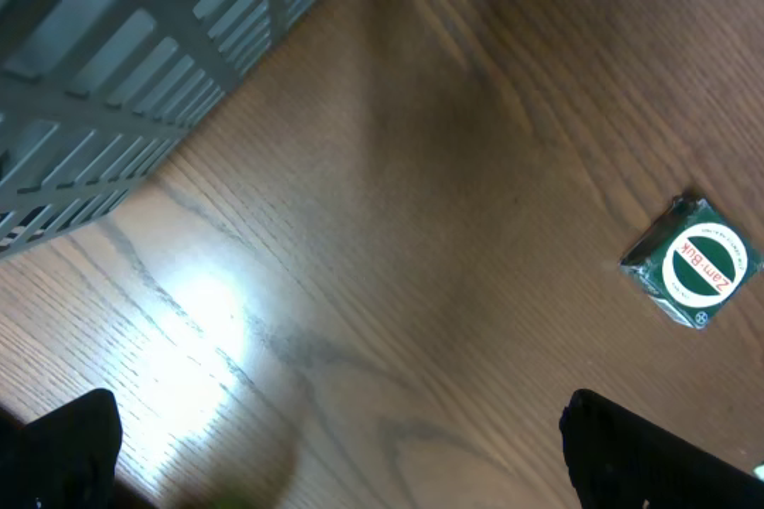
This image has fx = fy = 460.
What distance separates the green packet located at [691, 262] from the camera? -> Looks like 301 mm.
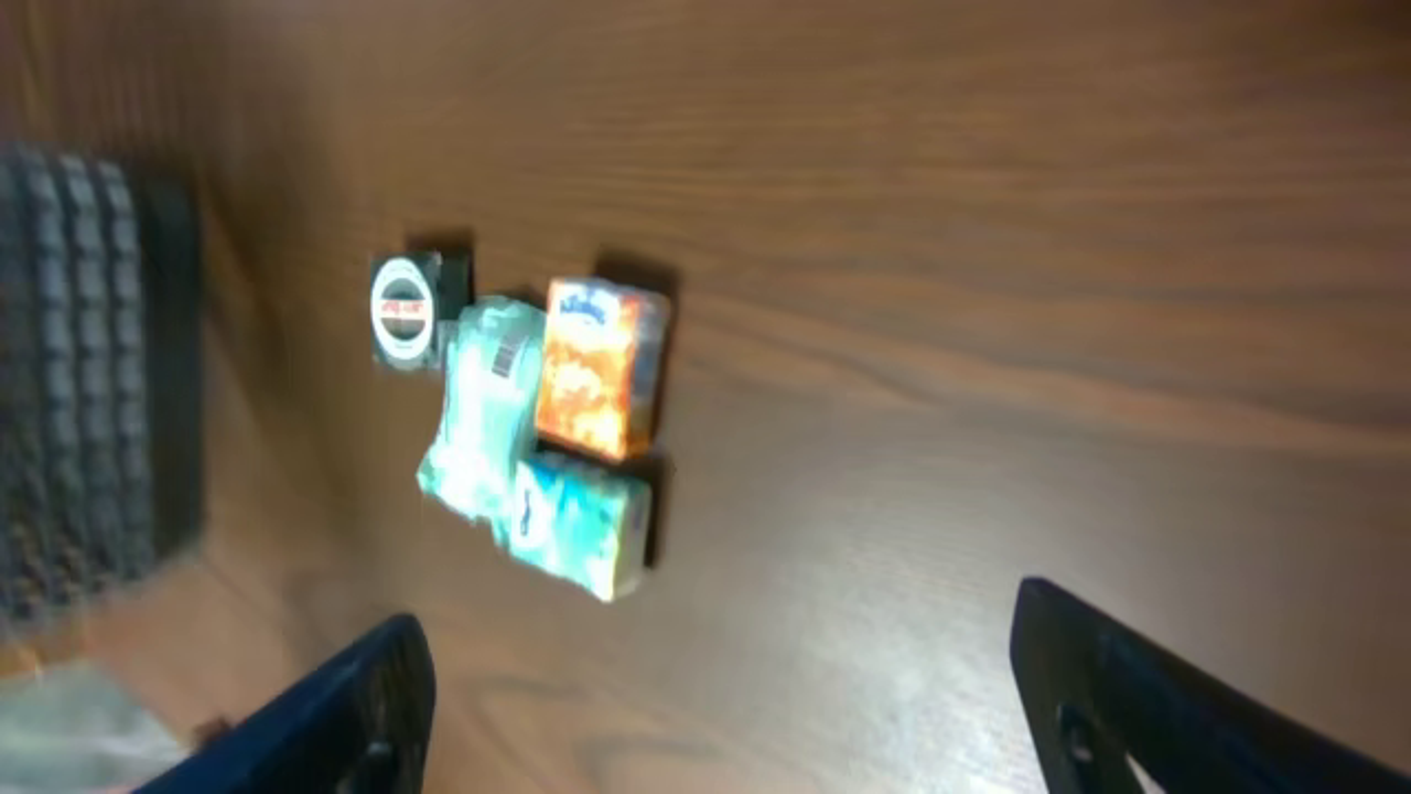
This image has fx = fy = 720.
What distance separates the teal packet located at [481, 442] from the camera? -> Looks like 362 mm.
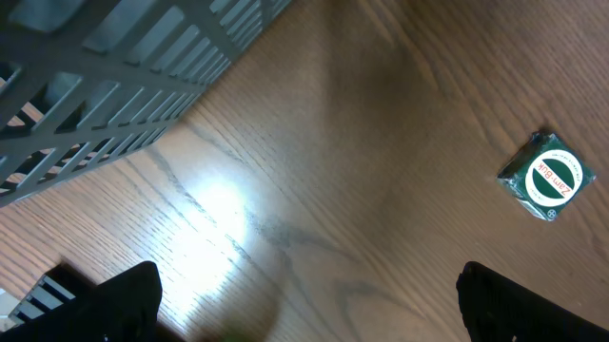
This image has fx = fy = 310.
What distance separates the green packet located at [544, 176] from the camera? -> Looks like 301 mm.
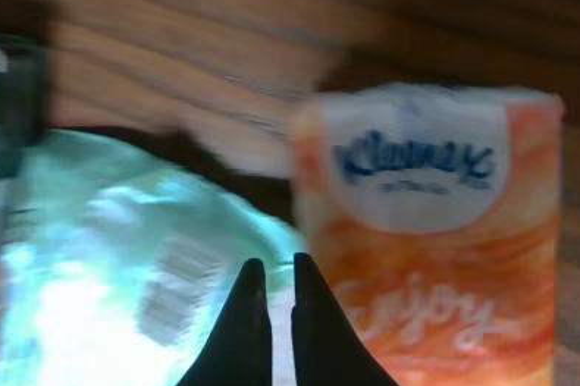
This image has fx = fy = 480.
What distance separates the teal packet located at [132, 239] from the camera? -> Looks like 113 mm.
